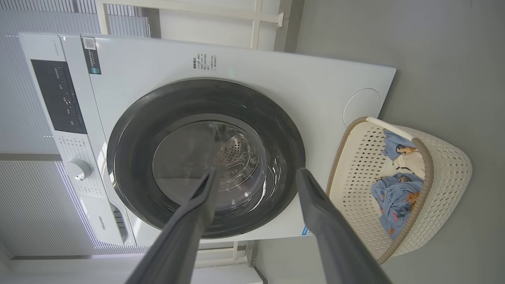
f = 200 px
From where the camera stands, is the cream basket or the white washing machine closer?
Looks like the cream basket.
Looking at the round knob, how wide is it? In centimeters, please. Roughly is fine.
About 5 centimeters, judging by the image.
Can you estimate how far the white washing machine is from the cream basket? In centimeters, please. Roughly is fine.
It's about 34 centimeters.
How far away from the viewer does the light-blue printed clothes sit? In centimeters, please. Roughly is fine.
Its depth is about 39 centimeters.
